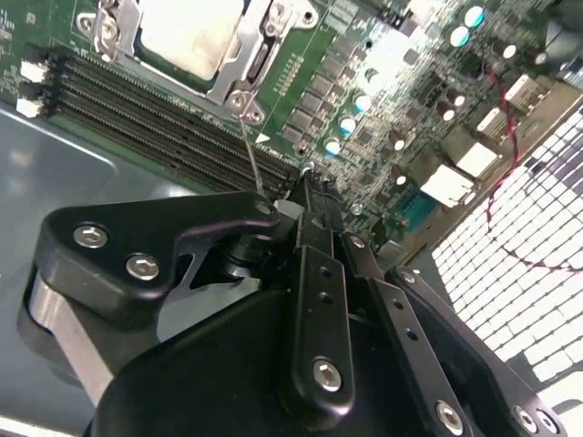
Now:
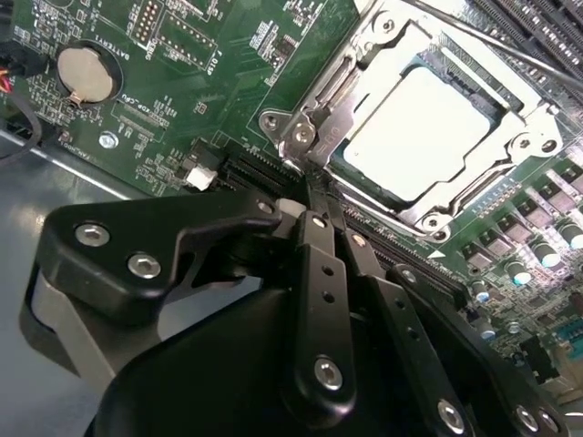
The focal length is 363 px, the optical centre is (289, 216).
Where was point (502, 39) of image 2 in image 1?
out of view
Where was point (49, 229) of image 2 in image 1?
on the gripper
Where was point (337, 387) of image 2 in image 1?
on the gripper
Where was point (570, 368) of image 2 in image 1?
[409, 240]
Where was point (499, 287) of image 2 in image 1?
[328, 166]
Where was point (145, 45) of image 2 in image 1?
out of view
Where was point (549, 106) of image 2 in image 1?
out of view
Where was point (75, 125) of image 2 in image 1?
out of view
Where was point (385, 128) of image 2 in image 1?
[165, 13]
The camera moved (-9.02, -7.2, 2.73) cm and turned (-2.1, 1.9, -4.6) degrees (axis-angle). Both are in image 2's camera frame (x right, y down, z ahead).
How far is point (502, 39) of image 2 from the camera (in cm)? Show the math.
In image 1: out of view, so can't triangulate
Depth ≈ 11.9 cm
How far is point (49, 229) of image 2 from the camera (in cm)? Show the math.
In image 1: it moves with the camera, so can't triangulate
Depth ≈ 6.7 cm
